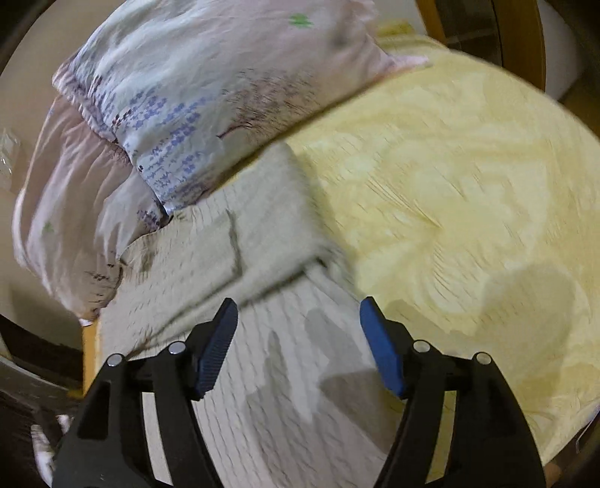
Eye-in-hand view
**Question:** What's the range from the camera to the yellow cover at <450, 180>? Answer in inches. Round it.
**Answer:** 6 in

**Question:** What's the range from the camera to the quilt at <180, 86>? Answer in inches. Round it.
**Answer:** 7 in

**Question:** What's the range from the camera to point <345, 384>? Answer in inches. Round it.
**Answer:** 4 in

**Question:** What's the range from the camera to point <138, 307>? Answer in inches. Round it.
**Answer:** 10 in

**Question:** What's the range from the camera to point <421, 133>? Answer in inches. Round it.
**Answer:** 7 in

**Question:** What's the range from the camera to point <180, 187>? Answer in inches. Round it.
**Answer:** 11 in

